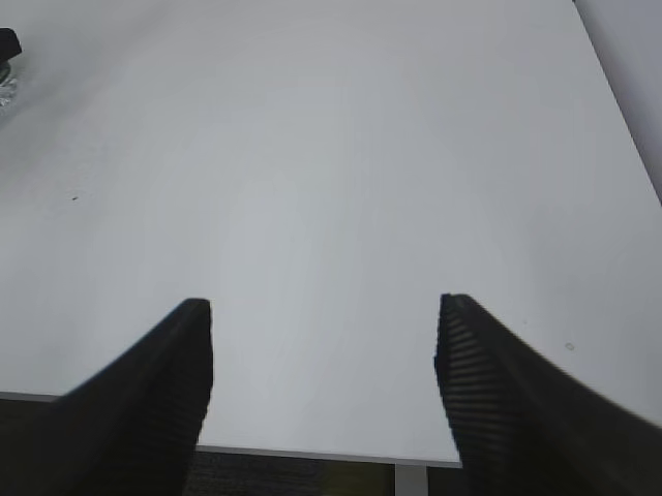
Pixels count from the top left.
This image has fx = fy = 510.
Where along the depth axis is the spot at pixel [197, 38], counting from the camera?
0.58 m
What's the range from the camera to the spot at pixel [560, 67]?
0.55 m
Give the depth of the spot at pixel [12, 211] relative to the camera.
0.42 m
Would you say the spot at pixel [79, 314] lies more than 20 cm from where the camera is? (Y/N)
Y
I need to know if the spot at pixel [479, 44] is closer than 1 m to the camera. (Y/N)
Y
